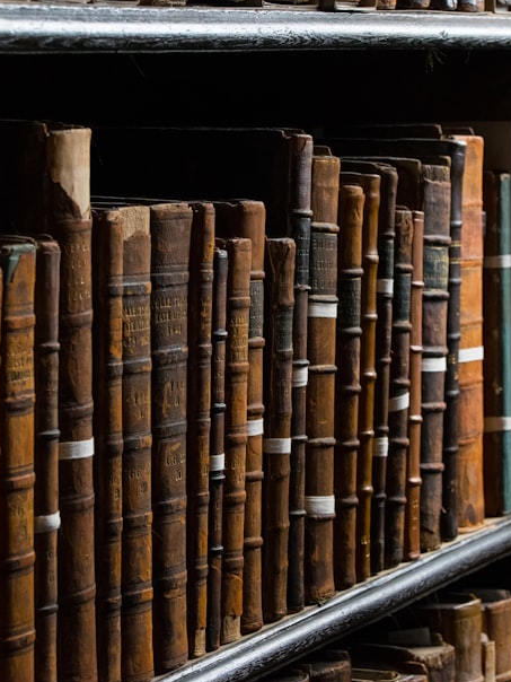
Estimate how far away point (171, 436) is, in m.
2.078
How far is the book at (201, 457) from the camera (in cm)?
210.4
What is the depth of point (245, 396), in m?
2.168
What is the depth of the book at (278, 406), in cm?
220.5
